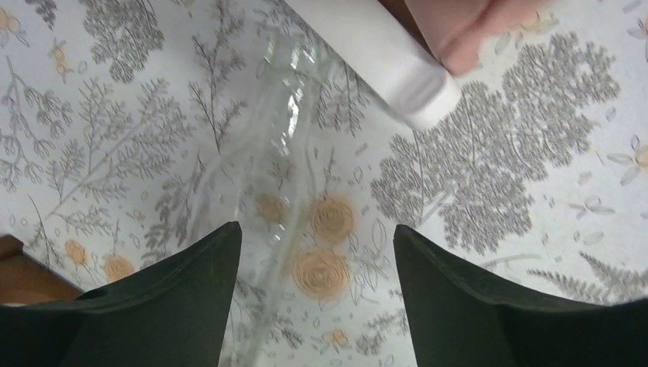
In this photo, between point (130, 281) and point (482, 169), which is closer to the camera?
point (130, 281)

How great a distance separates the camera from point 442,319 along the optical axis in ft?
0.297

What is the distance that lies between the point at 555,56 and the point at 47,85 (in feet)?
0.988

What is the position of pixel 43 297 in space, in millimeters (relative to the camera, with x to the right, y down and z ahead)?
(-212, 86, 249)

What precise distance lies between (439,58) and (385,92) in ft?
0.094

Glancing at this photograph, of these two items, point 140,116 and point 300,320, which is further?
point 300,320

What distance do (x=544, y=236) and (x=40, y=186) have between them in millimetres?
344

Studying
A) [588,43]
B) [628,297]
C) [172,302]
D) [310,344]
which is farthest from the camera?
[310,344]

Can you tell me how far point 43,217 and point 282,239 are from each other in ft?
0.635

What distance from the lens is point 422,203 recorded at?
19.4 cm

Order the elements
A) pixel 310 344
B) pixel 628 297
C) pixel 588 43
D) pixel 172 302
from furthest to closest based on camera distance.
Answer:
pixel 310 344 > pixel 628 297 > pixel 588 43 > pixel 172 302

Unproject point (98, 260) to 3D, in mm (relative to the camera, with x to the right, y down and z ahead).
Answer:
(-176, 60, 258)

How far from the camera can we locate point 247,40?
0.613 ft

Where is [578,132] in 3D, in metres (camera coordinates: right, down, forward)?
(0.129, -0.026, 0.168)

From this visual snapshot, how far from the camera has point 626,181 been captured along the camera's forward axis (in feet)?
0.558

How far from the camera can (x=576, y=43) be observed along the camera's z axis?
157 mm

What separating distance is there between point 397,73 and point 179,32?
128mm

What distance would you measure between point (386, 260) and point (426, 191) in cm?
5.1

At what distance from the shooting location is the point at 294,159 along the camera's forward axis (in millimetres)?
202

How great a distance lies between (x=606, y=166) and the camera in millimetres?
170

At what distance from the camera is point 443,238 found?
0.650ft

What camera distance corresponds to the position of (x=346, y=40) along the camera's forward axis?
0.166 m

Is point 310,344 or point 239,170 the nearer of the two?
point 239,170
